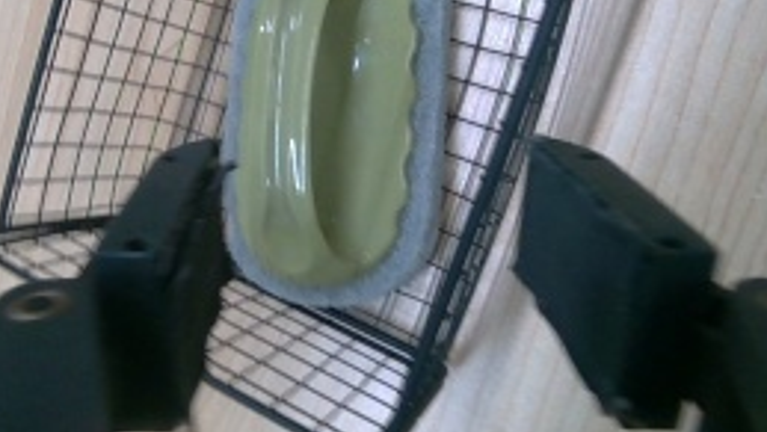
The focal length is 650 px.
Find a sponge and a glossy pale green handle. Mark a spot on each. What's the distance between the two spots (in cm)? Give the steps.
Sponge: pixel (333, 143), depth ≈ 20.3 cm
Glossy pale green handle: pixel (333, 42), depth ≈ 20.0 cm
Gap across the image ≈ 3.1 cm
Depth gap = 20.3 − 20.0 = 0.3 cm
Distance = √(gap across the image² + depth gap²) = √(3.1² + 0.3²) = 3.1 cm
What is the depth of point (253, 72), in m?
0.207
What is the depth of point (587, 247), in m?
0.082
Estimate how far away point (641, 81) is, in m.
0.208
